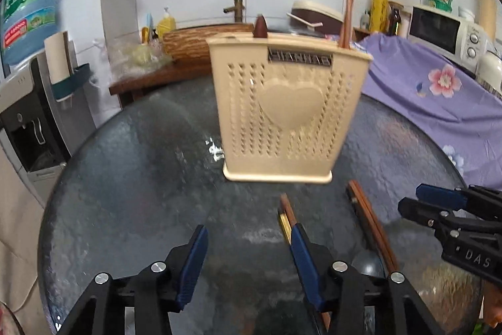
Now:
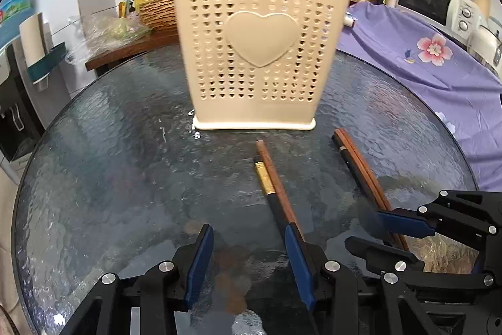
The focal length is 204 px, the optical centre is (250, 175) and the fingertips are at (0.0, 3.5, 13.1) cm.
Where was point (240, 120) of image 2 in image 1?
[267, 174]
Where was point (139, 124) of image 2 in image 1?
[161, 155]
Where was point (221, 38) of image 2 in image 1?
[254, 103]
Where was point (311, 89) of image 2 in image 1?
[330, 148]
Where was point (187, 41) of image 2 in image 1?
[223, 104]
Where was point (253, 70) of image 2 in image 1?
[280, 132]
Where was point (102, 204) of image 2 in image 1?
[124, 227]
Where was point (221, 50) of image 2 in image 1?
[253, 113]
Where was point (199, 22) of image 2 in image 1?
[235, 87]
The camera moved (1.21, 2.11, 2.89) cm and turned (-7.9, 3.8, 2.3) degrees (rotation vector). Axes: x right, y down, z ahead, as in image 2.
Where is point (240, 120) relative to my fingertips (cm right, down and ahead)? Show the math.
Match in image 1: (267, 174)
Lens distortion: small
Corrected for the turn = (267, 174) rotated by (7.9, -3.8, -2.3) degrees = (253, 145)
Shift in y = 145 - 120 = 25 px
Pixels from centre = 145 - 175 = -30 px
Depth = (focal length · move down - pixels from centre · move ahead) / shift = (204 · 2.11 - (-30) · 2.89) / 25 = (430.44 - (-86.7)) / 25 = 517.14 / 25 = 20.7 cm
Right of the camera = (x - centre x) · depth / focal length = (240 - 250) · 20.7 / 204 = -1.0 cm
Down from the camera = (y - centre y) · depth / focal length = (120 - 175) · 20.7 / 204 = -5.6 cm
Offset = (right, down, depth) - fingertips = (-1.0, -5.6, 20.7) - (0.0, 3.5, 13.1) = (-1.0, -9.1, 7.6) cm
Between the fingers? no
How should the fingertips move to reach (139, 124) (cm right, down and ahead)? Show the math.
Match in image 1: (161, 155)
Lens distortion: too large to triangulate
Estimated depth ≈ 21.7 cm
Right of the camera ≈ -13.6 cm
Down from the camera ≈ -6.2 cm
Offset = (right, down, depth) - fingertips = (-13.6, -6.2, 21.7) - (0.0, 3.5, 13.1) = (-13.6, -9.7, 8.6) cm
Between the fingers? no
